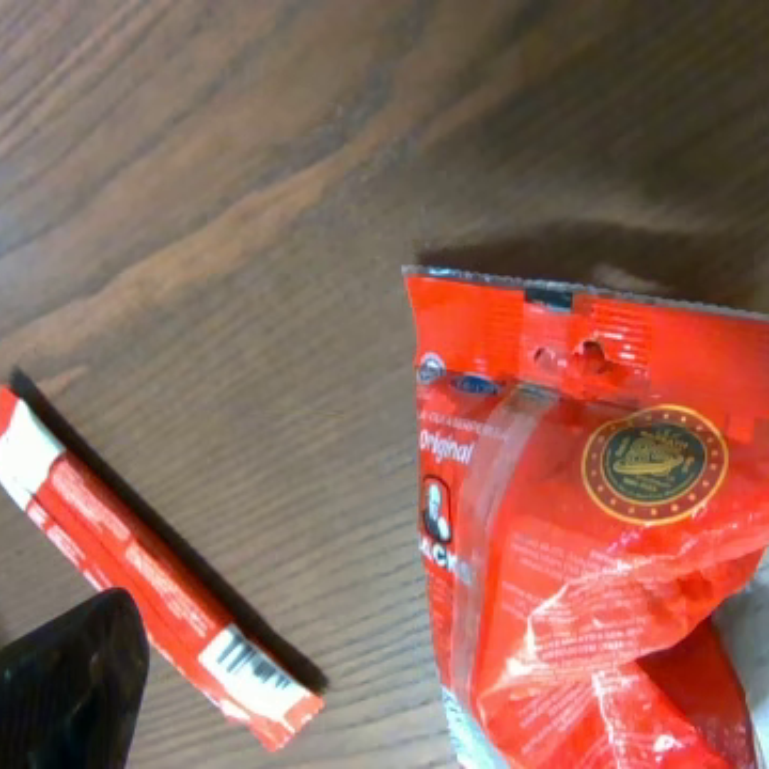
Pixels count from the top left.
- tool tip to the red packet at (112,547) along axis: 11 cm.
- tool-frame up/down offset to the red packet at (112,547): Down by 8 cm.
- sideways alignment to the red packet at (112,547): Left by 12 cm.
